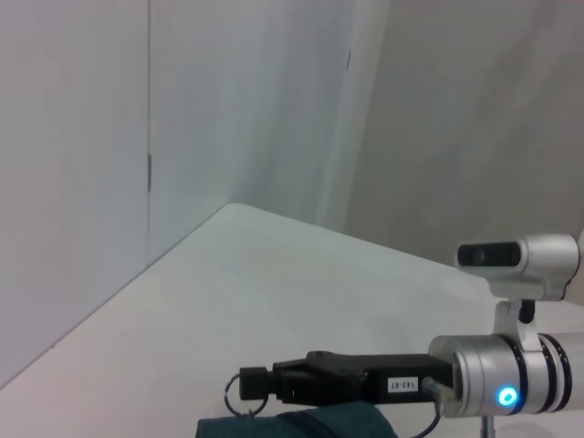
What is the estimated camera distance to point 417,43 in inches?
50.59

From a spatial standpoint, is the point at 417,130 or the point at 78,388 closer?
the point at 78,388

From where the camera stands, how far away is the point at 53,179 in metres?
0.454

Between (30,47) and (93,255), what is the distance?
0.217 m

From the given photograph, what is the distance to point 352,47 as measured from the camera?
1.116 m

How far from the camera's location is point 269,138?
0.873 metres

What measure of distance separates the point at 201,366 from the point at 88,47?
30.1 centimetres

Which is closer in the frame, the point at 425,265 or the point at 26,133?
the point at 26,133

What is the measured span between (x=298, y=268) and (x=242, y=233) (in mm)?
102

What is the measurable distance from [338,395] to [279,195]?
635 millimetres

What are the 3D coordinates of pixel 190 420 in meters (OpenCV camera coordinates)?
(-0.083, 0.171, 0.482)

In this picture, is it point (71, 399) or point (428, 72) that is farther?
point (428, 72)

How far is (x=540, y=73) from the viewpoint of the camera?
1265mm

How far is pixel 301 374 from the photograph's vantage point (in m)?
0.416

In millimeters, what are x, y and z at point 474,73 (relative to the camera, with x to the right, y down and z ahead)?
(435, -342, 1292)

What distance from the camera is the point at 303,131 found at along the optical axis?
1013mm

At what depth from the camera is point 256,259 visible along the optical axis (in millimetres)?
701
